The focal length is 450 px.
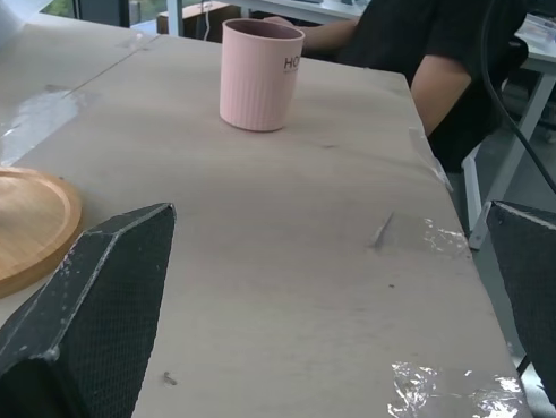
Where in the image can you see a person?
(461, 19)

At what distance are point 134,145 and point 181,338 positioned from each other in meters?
0.21

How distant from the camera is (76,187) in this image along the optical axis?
0.32 meters

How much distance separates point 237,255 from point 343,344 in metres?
0.09

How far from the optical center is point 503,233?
0.09 meters

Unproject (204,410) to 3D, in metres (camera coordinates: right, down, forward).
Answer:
(-0.032, 0.088, 0.199)

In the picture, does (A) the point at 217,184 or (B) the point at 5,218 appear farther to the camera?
(A) the point at 217,184

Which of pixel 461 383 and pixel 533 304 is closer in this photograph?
pixel 533 304

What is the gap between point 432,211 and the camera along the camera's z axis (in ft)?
1.16

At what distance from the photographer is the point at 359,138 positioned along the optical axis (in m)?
0.45

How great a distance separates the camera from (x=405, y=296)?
0.27 meters

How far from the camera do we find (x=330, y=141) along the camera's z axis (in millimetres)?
438

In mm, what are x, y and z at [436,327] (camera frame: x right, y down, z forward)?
(91, 68, 255)

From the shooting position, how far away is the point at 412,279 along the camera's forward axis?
0.938 feet

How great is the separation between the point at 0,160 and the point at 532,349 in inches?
14.58

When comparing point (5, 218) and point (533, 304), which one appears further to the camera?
point (5, 218)

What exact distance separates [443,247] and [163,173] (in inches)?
8.56

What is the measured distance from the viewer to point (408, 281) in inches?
11.20
